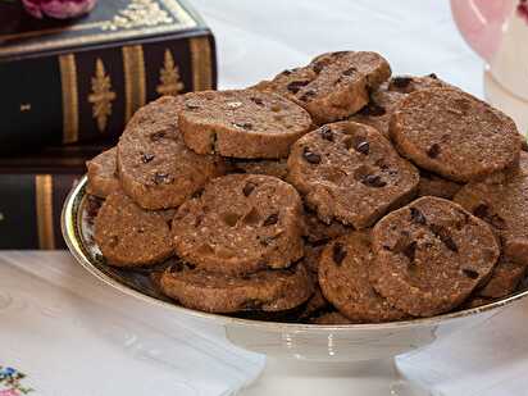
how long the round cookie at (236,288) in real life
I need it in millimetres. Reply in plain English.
Around 61 mm long.

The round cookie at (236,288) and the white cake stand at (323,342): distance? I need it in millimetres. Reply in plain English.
Around 46 mm.

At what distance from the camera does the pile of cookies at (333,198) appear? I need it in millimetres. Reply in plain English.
I'd estimate 769 mm.

